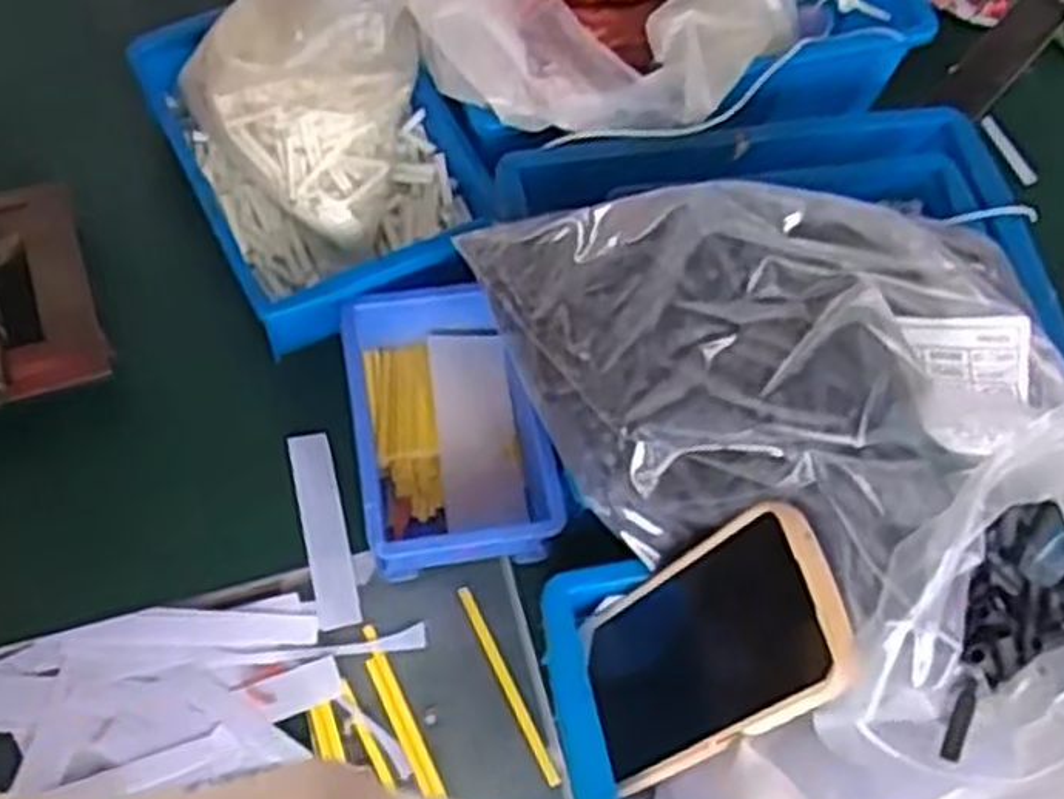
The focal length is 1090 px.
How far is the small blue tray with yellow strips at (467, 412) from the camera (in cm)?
57.8
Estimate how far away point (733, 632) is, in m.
0.47
